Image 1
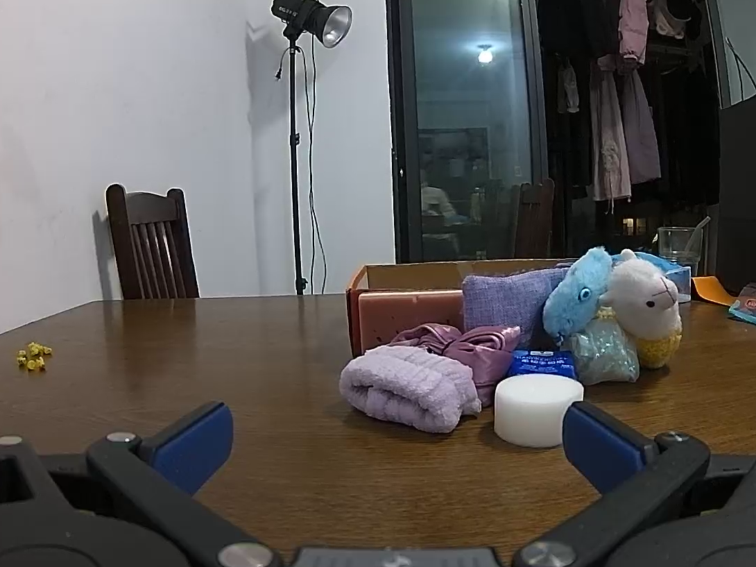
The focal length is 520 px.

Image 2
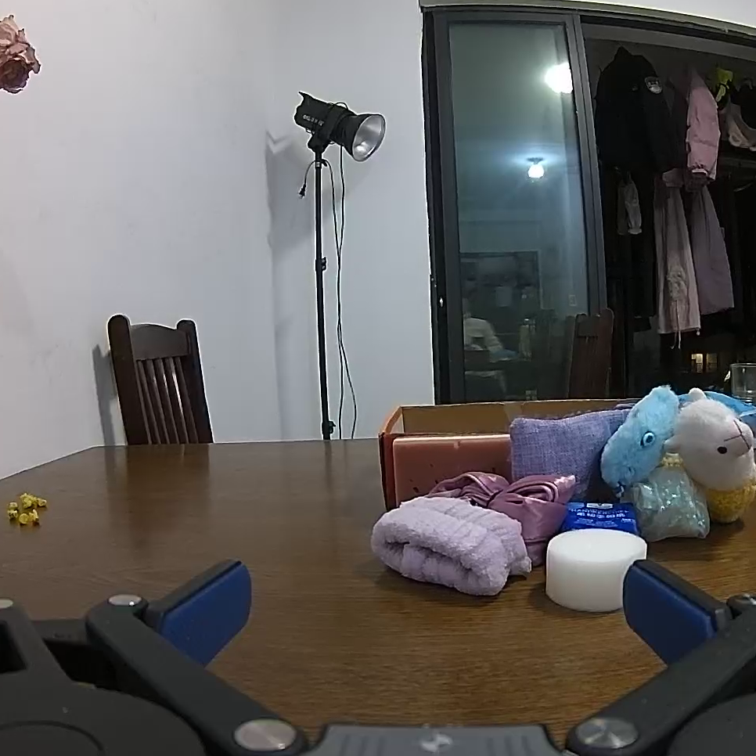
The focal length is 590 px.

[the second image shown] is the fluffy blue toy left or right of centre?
right
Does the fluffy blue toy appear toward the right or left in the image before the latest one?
right
